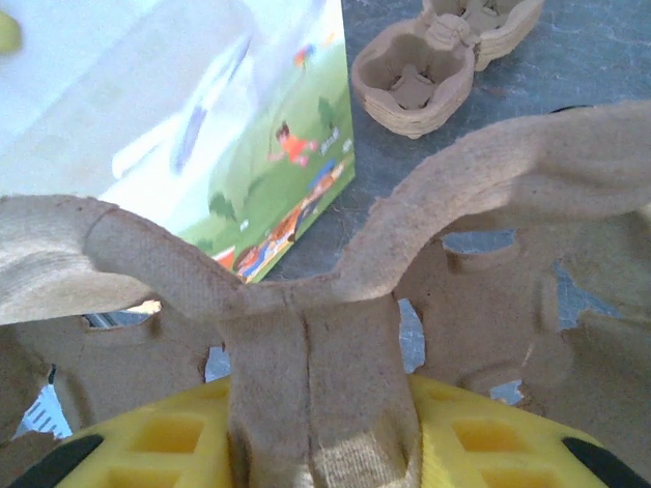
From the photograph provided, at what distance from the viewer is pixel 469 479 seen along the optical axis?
54mm

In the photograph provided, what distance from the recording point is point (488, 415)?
0.07 m

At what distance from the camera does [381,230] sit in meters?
0.06

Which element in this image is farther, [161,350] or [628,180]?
[161,350]

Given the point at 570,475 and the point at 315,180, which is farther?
the point at 315,180

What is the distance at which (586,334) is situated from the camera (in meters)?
0.10

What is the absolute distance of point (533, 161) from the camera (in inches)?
2.55

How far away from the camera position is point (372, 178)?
0.43m

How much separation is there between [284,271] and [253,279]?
34 millimetres

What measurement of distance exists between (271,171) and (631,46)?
40.9 centimetres

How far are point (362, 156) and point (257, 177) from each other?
0.17 metres

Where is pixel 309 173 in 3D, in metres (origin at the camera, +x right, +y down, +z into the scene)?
(-0.014, -0.062, 0.357)

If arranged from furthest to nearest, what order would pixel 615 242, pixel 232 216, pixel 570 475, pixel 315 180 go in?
pixel 315 180 → pixel 232 216 → pixel 615 242 → pixel 570 475

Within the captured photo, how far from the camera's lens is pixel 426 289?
0.303 ft

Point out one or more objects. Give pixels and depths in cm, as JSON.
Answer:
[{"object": "brown pulp carrier", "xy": [306, 306], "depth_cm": 6.2}]

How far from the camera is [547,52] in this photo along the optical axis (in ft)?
1.43

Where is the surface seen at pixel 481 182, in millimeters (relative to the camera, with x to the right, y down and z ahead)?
(25, -10, 65)

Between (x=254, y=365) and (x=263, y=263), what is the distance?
34.0 cm
